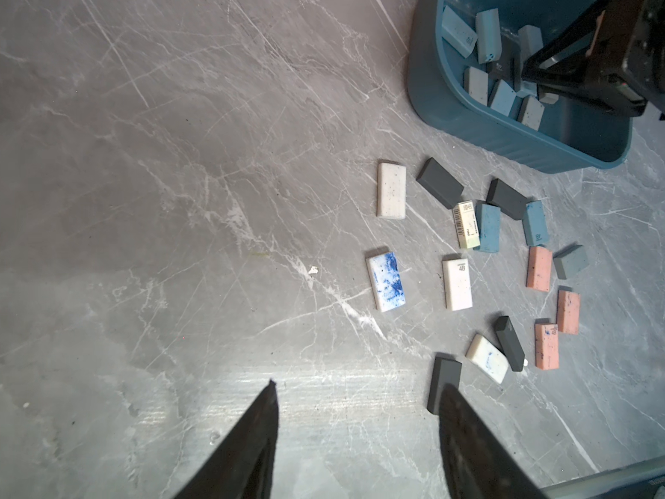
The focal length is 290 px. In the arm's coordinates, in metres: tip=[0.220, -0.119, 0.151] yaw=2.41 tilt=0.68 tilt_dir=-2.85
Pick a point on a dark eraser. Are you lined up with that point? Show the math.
Dark eraser: pixel (437, 180)
Going straight down, the gripper lands at: (292, 325)
Error right in the image ≈ 0.129 m
Error up in the image ≈ 0.116 m
Image right, in the arm's axes = (cos(yaw), sin(yaw)) = (cos(2.41), sin(2.41)) = (-0.744, 0.668)
Image up, in the arm's axes = (-sin(yaw), cos(yaw)) = (-0.668, -0.744)
Move = error right × image right + error up × image up = 0.129 × (-0.744, 0.668) + 0.116 × (-0.668, -0.744) = (-0.173, 0.000) m
New position = tip + move = (0.220, -0.119) + (-0.173, 0.000) = (0.047, -0.119) m
Distance to move = √((-0.173)² + 0.000²) = 0.173 m
Lined up (within 0.02 m)? 0.173 ≥ 0.02, so no
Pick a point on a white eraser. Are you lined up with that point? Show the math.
White eraser: pixel (391, 171)
Going straight down, the gripper lands at: (292, 325)
Error right in the image ≈ 0.081 m
Error up in the image ≈ 0.119 m
Image right, in the arm's axes = (cos(yaw), sin(yaw)) = (cos(2.41), sin(2.41)) = (-0.744, 0.668)
Image up, in the arm's axes = (-sin(yaw), cos(yaw)) = (-0.668, -0.744)
Move = error right × image right + error up × image up = 0.081 × (-0.744, 0.668) + 0.119 × (-0.668, -0.744) = (-0.140, -0.034) m
New position = tip + move = (0.220, -0.119) + (-0.140, -0.034) = (0.080, -0.153) m
Distance to move = √((-0.140)² + (-0.034)²) = 0.144 m
Lined up (within 0.02 m)? 0.144 ≥ 0.02, so no
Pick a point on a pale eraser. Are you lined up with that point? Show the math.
Pale eraser: pixel (457, 269)
Going straight down, the gripper lands at: (292, 325)
Error right in the image ≈ 0.151 m
Error up in the image ≈ 0.039 m
Image right, in the arm's axes = (cos(yaw), sin(yaw)) = (cos(2.41), sin(2.41)) = (-0.744, 0.668)
Image up, in the arm's axes = (-sin(yaw), cos(yaw)) = (-0.668, -0.744)
Move = error right × image right + error up × image up = 0.151 × (-0.744, 0.668) + 0.039 × (-0.668, -0.744) = (-0.138, 0.072) m
New position = tip + move = (0.220, -0.119) + (-0.138, 0.072) = (0.082, -0.047) m
Distance to move = √((-0.138)² + 0.072²) = 0.156 m
Lined up (within 0.02 m)? 0.156 ≥ 0.02, so no
